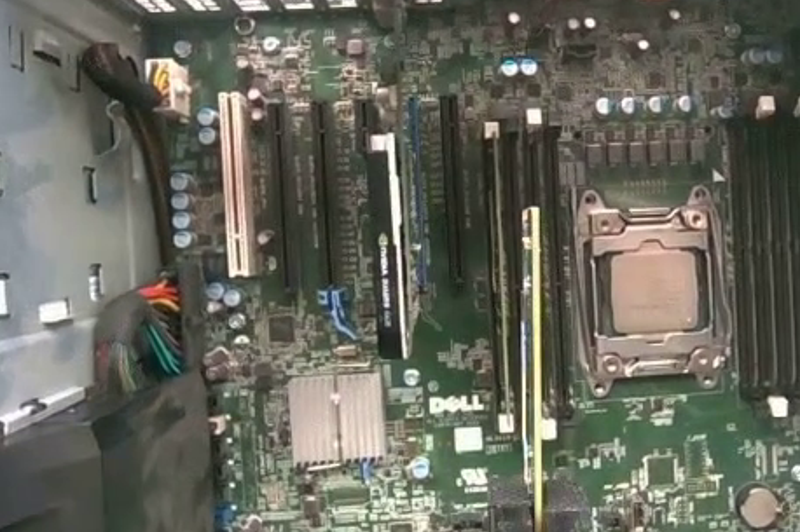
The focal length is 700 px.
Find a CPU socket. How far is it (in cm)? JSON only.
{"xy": [654, 313], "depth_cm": 34.1}
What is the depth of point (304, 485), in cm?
33.7
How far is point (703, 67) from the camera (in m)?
0.348
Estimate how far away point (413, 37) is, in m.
0.338
